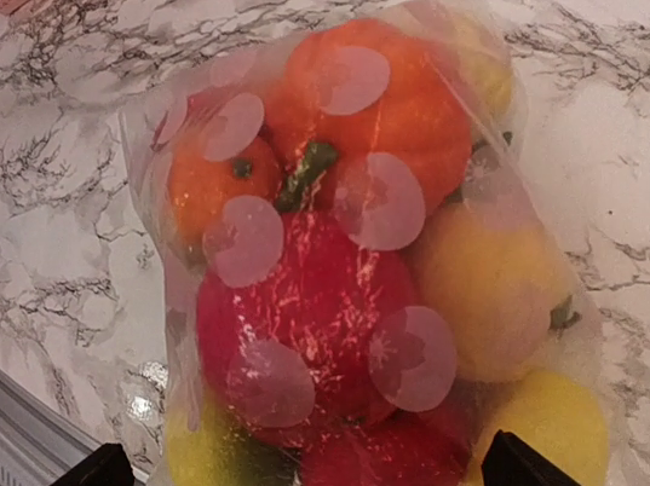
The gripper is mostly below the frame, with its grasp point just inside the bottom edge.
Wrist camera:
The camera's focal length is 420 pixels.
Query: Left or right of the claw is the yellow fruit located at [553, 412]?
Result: Looks like right.
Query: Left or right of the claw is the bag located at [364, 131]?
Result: Looks like right.
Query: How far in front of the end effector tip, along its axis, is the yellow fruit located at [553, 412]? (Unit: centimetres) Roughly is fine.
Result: 3 cm or so.
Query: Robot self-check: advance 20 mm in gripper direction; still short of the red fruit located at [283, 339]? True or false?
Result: True.
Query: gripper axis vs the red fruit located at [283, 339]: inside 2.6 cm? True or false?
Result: True.
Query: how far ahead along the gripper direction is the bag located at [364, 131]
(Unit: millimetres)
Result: About 63 mm.
